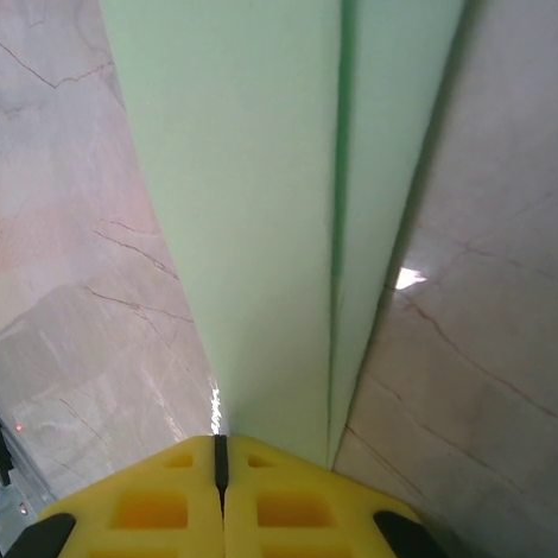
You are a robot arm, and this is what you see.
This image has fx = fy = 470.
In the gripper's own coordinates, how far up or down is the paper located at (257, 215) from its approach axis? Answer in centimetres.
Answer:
up by 5.2
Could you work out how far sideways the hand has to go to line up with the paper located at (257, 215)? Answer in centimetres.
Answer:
right by 0.4
